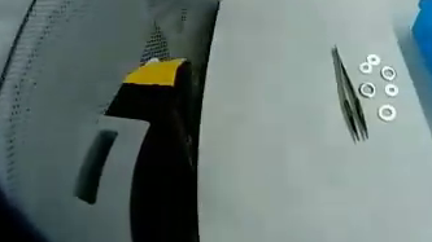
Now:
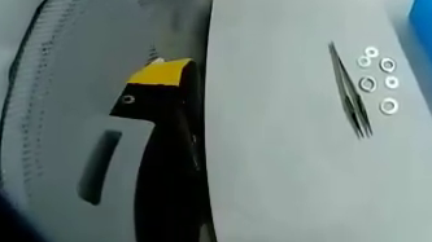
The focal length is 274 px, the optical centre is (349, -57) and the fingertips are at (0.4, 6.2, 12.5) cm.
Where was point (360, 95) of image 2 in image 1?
[359, 99]
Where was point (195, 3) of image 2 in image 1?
[202, 1]
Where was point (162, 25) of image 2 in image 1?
[168, 19]
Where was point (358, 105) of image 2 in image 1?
[356, 109]
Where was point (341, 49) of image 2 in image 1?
[344, 54]
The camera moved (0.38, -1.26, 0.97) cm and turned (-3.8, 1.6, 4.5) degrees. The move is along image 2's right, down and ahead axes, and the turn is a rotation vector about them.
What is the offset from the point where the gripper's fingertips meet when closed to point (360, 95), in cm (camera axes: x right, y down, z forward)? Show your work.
Same point in image 1: (359, 99)
Lens distortion: too large to triangulate
Estimated depth: about 25.8 cm
Right of the camera: about 1.1 cm
Down from the camera: about 16.1 cm
From the fingertips = (right, down, depth) - fingertips = (1.1, 16.1, 25.8) - (0.4, 6.2, 12.5) = (0.7, 9.9, 13.3) cm
Between the fingers? no
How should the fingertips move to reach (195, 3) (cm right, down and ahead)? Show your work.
Same point in image 1: (202, 1)
Lens distortion: too large to triangulate
Estimated depth: about 30.3 cm
Right of the camera: about -19.5 cm
Down from the camera: about 7.6 cm
From the fingertips = (right, down, depth) - fingertips = (-19.5, 7.6, 30.3) - (0.4, 6.2, 12.5) = (-19.9, 1.4, 17.8) cm
Between the fingers? no
